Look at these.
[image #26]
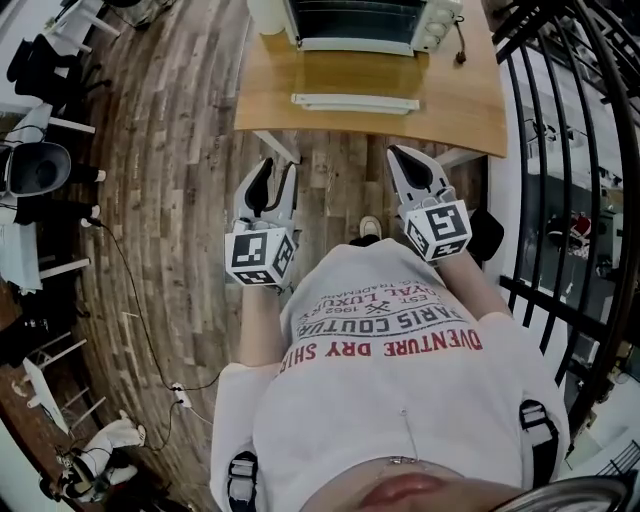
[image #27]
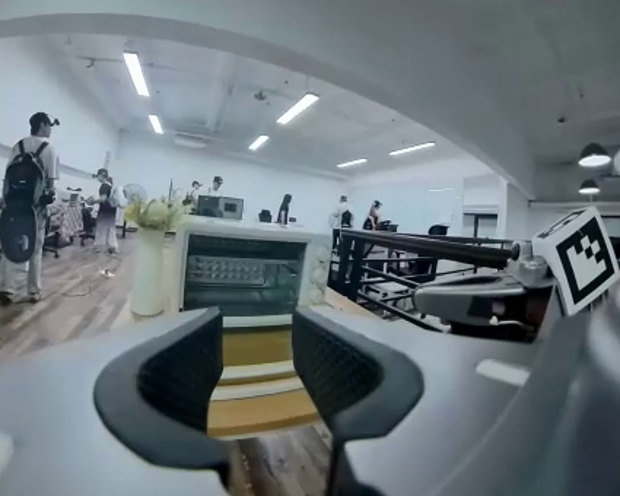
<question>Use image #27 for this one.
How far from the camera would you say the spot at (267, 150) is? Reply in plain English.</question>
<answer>Around 17.5 feet.</answer>
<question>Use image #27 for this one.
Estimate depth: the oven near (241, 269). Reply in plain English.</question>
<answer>That's 2.1 feet.</answer>
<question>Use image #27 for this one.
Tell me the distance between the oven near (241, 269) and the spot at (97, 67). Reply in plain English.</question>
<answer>Roughly 14.1 feet.</answer>
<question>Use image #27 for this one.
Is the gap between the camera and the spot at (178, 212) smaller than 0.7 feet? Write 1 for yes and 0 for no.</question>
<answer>0</answer>
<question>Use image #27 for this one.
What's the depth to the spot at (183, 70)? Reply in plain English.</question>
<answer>I'd estimate 8.4 feet.</answer>
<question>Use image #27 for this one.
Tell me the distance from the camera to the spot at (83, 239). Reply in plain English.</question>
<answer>10.0 feet or so.</answer>
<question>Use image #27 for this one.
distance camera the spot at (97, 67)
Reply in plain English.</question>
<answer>Around 5.5 feet.</answer>
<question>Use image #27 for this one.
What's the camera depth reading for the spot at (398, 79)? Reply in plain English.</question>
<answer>Estimated at 5.2 feet.</answer>
